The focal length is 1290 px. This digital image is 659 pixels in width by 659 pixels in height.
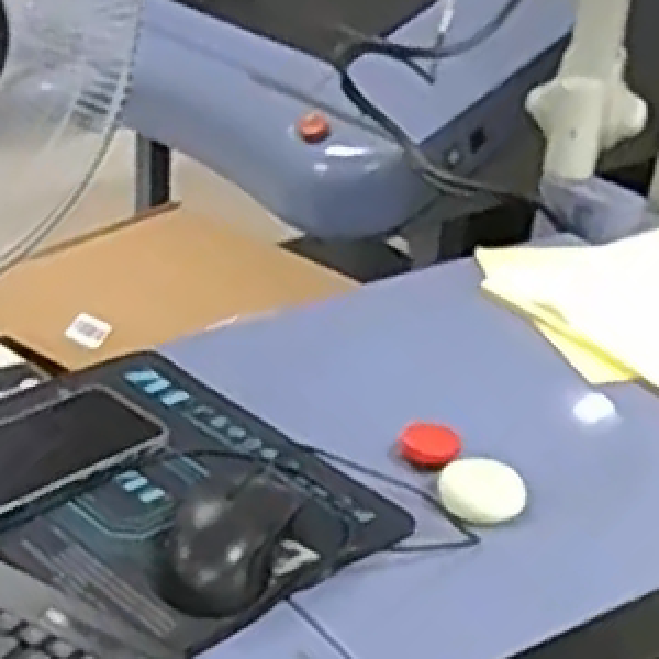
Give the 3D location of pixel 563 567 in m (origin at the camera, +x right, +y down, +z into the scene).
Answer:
(0.128, 0.131, 0.712)

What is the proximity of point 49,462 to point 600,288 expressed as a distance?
484 millimetres

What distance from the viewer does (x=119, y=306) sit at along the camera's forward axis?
1.46 m

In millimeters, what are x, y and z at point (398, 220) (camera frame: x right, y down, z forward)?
(90, -143, 1771)

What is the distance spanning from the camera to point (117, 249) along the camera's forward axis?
150.3 centimetres

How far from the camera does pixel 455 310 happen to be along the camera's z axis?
37.75 inches

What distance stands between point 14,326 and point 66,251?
0.393 feet

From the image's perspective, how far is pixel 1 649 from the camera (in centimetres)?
56.6

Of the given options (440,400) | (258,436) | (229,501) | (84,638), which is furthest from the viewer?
(440,400)

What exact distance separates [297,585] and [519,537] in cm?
14.9

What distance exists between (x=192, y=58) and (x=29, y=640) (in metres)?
1.25

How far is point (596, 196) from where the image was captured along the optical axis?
1143 millimetres

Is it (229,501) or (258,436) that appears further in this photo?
(258,436)

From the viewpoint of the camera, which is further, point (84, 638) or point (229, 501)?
point (229, 501)

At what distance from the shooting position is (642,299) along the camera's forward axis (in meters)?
1.01

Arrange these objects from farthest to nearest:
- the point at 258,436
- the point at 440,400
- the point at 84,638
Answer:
the point at 440,400 → the point at 258,436 → the point at 84,638

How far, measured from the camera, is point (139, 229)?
1.53 m

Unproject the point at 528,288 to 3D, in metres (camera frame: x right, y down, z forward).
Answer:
(0.150, -0.029, 1.008)

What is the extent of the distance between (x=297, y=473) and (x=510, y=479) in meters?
0.14

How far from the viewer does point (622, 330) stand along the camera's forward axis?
96.4 centimetres

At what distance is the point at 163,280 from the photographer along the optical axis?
1.47m

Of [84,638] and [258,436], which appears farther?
[258,436]

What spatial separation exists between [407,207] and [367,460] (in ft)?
3.15
